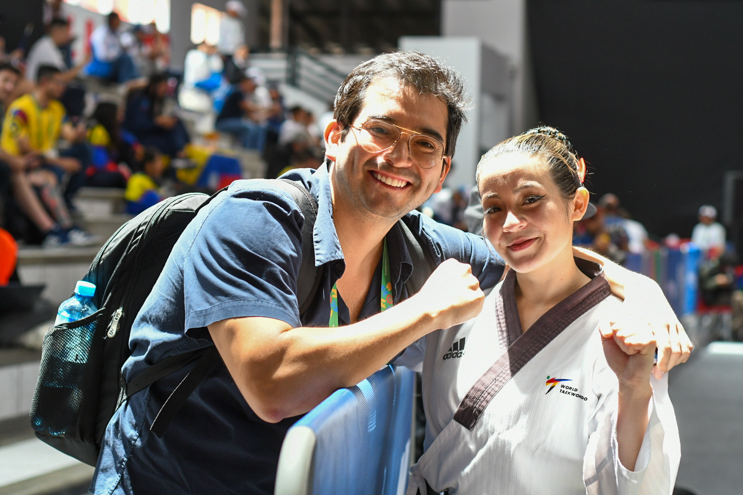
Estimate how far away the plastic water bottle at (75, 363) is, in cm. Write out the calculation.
Opposite edges: (84, 281), (57, 446)
Real size ~ 36.6 cm
Apparent size = sqrt((84 - 57)**2 + (446 - 281)**2) = 167 px
Focal length ~ 680 px
Depth = focal length * real size / apparent size = 680 * 36.6 / 167 = 149.0 cm
